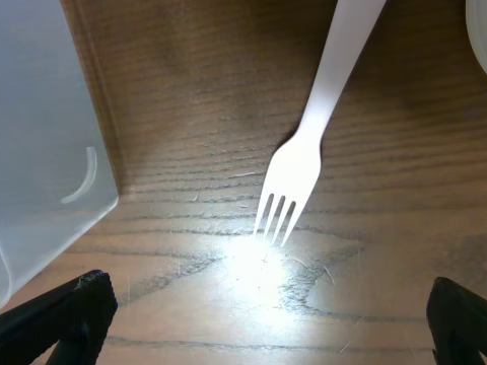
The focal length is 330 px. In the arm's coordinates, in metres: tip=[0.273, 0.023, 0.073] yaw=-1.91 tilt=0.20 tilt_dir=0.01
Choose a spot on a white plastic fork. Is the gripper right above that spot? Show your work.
White plastic fork: pixel (294, 166)
Going straight down, the gripper lands at: (277, 207)
Error right in the picture ≈ 0.009 m
Error up in the picture ≈ 0.023 m
Picture right, in the arm's axes = (cos(yaw), sin(yaw)) = (cos(-1.91), sin(-1.91)) = (-0.333, -0.943)
Picture up, in the arm's axes = (-sin(yaw), cos(yaw)) = (0.943, -0.333)
Move = error right · picture right + error up · picture up = 0.009 · (-0.333, -0.943) + 0.023 · (0.943, -0.333) = (0.019, -0.016) m
New position = tip + move = (0.273, 0.023) + (0.019, -0.016) = (0.292, 0.007) m
Distance to move = √(0.019² + (-0.016)²) = 0.025 m
Lined up (within 0.02 m)? 0.025 ≥ 0.02, so no
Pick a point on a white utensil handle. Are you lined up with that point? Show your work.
White utensil handle: pixel (342, 61)
Going straight down, the gripper lands at: (277, 207)
Error right in the picture ≈ 0.029 m
Error up in the picture ≈ 0.074 m
Picture right, in the arm's axes = (cos(yaw), sin(yaw)) = (cos(-1.91), sin(-1.91)) = (-0.333, -0.943)
Picture up, in the arm's axes = (-sin(yaw), cos(yaw)) = (0.943, -0.333)
Move = error right · picture right + error up · picture up = 0.029 · (-0.333, -0.943) + 0.074 · (0.943, -0.333) = (0.060, -0.052) m
New position = tip + move = (0.273, 0.023) + (0.060, -0.052) = (0.333, -0.029) m
Distance to move = √(0.060² + (-0.052)²) = 0.079 m
Lined up (within 0.02 m)? 0.079 ≥ 0.02, so no
